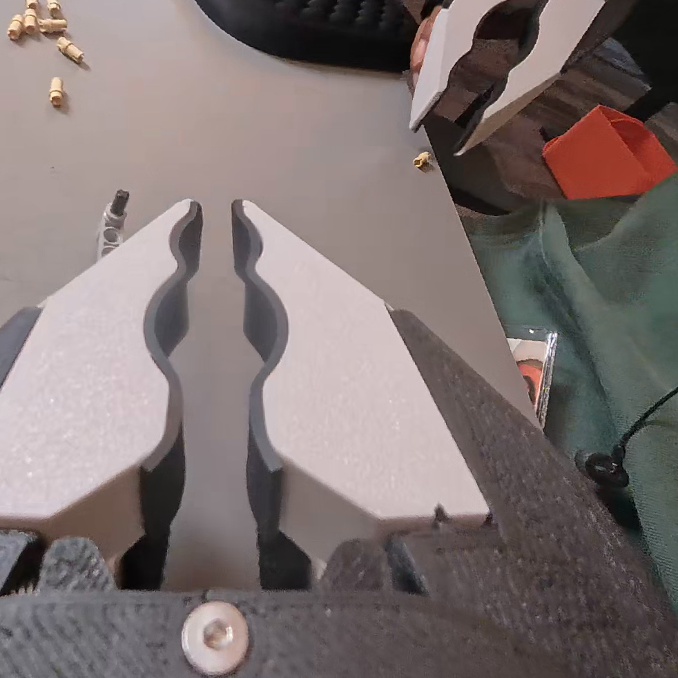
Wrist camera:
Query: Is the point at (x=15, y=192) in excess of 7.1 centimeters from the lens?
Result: Yes.
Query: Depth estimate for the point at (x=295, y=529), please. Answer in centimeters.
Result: 7.7
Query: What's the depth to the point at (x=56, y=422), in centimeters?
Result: 7.1
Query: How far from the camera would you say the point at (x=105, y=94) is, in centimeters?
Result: 21.5
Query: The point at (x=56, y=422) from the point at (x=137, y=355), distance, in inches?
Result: 0.6
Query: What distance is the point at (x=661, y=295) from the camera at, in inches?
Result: 11.9
